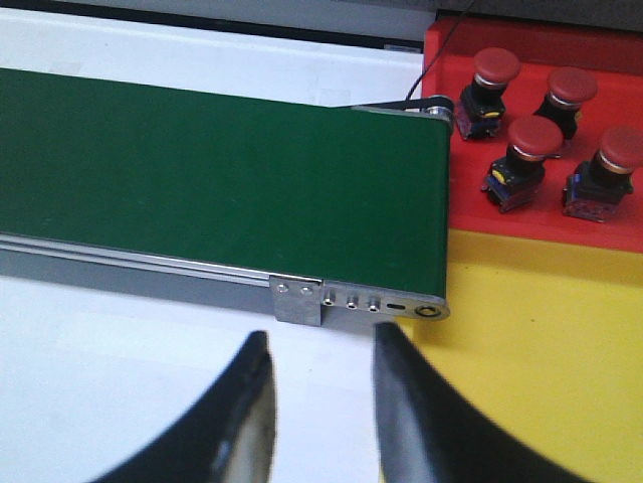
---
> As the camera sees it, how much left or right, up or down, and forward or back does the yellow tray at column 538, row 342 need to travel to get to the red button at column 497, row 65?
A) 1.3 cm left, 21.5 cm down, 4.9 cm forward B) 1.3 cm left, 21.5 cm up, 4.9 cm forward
B) 1.3 cm left, 21.5 cm up, 4.9 cm forward
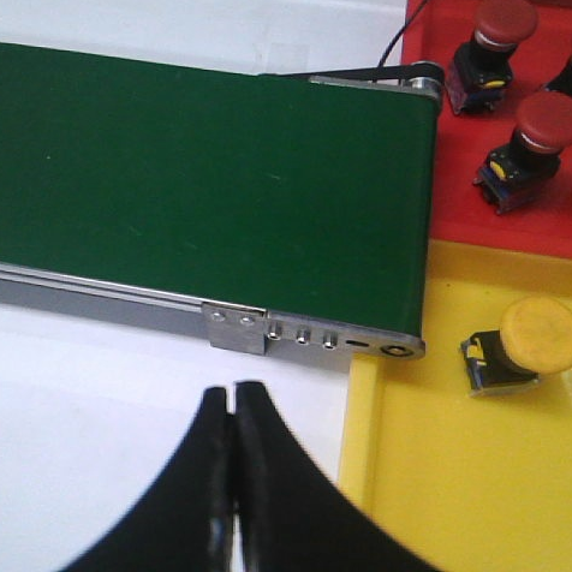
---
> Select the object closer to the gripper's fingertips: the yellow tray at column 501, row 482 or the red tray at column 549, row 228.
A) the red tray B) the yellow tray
B) the yellow tray
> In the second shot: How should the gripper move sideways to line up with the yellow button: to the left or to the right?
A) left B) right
B) right
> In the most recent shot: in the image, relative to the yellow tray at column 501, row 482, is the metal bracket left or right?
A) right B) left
B) left
